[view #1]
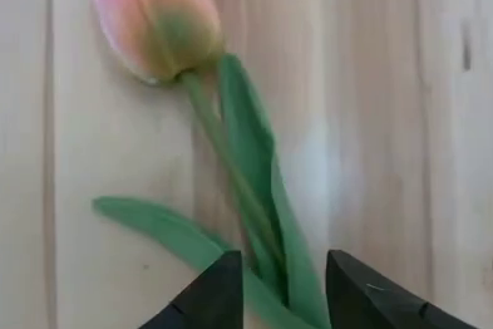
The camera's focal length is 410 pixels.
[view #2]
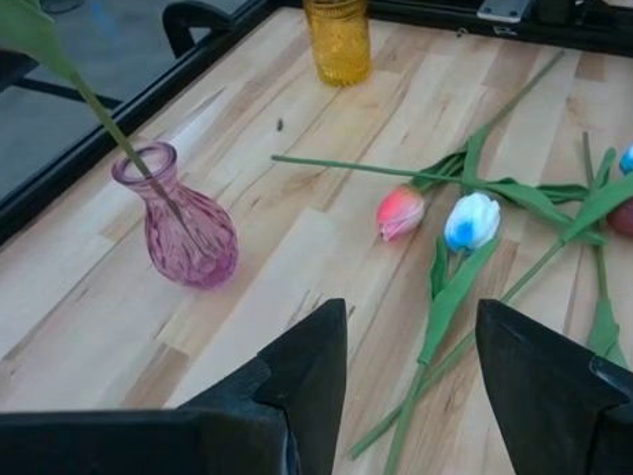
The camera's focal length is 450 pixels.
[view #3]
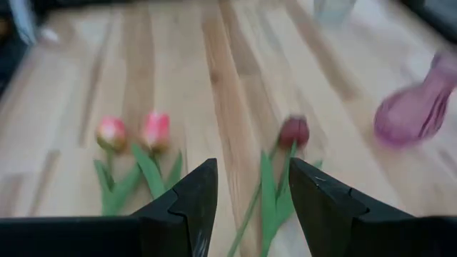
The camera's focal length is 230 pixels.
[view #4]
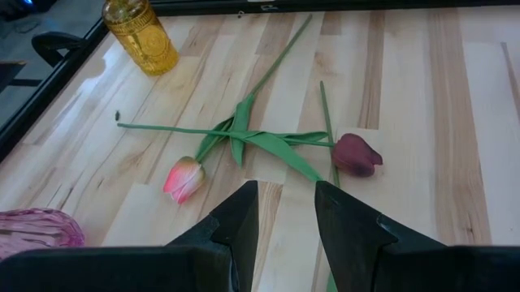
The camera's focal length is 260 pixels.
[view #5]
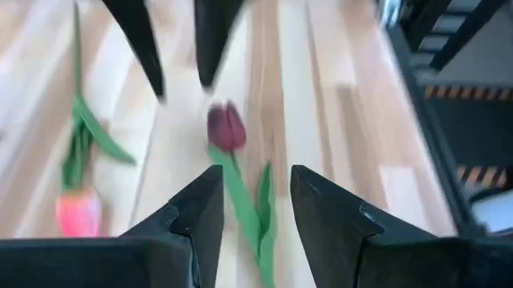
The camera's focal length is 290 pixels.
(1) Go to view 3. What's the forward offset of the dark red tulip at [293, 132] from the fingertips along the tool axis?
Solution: Approximately 16.2 centimeters
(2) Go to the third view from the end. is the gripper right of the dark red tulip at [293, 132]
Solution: No
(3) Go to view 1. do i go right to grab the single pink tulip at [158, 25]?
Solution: No
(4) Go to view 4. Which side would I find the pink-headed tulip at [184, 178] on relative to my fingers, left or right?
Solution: Left
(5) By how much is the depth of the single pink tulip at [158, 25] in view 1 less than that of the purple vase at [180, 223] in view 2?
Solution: 17.4 centimeters
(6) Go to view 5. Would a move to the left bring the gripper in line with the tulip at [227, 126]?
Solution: Yes
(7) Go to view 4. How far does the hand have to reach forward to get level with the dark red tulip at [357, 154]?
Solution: Approximately 13.0 centimeters
